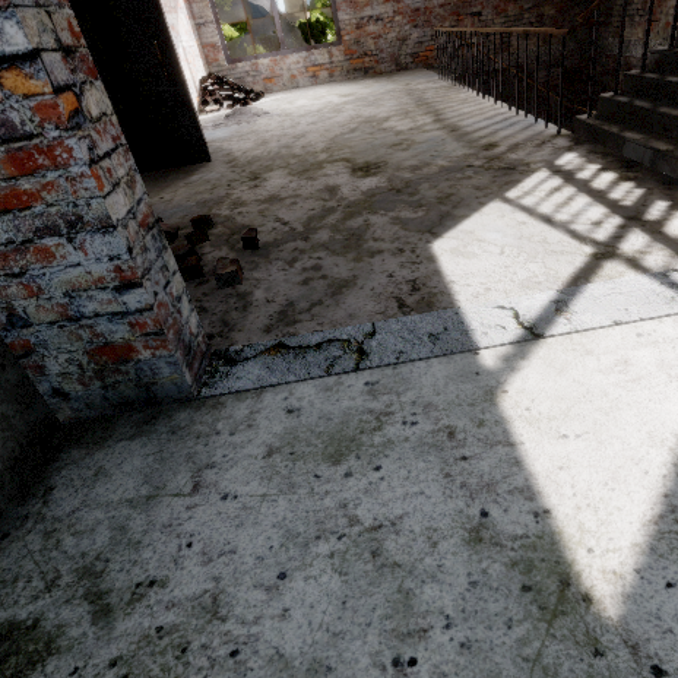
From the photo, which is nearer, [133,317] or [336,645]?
[336,645]

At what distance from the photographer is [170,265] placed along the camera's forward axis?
179cm

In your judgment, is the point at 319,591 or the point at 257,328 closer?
the point at 319,591

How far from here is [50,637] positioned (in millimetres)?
1240

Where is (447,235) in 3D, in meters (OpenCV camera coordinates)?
(0.63, -0.60, 2.58)

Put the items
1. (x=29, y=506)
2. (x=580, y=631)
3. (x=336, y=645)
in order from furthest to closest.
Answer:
(x=29, y=506)
(x=336, y=645)
(x=580, y=631)

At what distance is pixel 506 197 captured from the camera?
9.45ft

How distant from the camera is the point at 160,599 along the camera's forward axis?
1251mm

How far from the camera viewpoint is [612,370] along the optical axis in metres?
1.53

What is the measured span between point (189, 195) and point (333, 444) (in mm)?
3452

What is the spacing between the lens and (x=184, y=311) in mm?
1862

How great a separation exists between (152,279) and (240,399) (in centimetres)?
53

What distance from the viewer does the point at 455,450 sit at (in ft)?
4.62

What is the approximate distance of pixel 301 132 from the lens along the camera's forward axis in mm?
5862

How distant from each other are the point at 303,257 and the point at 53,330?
136cm

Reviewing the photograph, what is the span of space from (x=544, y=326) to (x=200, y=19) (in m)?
10.9

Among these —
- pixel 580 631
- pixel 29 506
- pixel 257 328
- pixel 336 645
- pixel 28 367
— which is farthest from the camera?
pixel 257 328

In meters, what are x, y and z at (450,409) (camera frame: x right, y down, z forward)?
(0.37, 0.23, 1.54)

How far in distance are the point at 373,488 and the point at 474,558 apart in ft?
1.08

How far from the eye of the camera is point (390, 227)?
9.29ft

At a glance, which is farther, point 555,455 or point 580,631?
point 555,455

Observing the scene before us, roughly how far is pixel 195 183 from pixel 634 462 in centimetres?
441

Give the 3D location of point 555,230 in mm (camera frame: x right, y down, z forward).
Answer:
(1179, -595, 2393)
